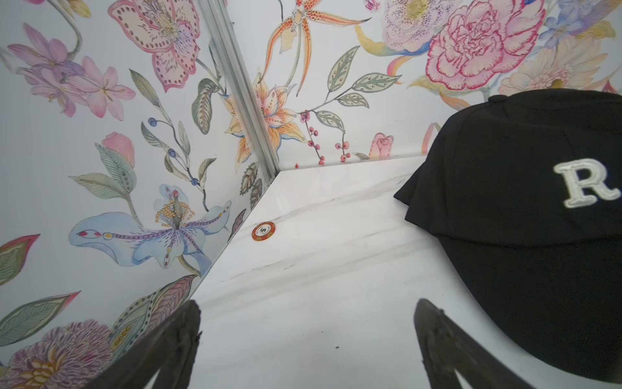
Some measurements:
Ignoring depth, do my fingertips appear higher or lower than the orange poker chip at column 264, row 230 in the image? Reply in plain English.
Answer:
In the image, the fingertips appear lower than the orange poker chip at column 264, row 230.
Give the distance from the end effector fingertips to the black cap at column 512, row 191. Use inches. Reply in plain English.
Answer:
Right now, the black cap at column 512, row 191 is 8.0 inches from the gripper tips.
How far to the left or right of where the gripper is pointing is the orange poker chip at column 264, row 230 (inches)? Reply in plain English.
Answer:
Seen from the wrist camera, the orange poker chip at column 264, row 230 is offset from the fingertips by 2.8 inches to the left.
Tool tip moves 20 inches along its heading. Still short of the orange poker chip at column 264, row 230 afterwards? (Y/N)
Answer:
N
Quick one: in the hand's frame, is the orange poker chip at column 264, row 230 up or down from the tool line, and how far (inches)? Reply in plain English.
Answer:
The up/down offset of the orange poker chip at column 264, row 230 from the tool axis, in the gripper's frame, is 4.9 inches down.
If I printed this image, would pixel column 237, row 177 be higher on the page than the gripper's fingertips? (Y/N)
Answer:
Y.
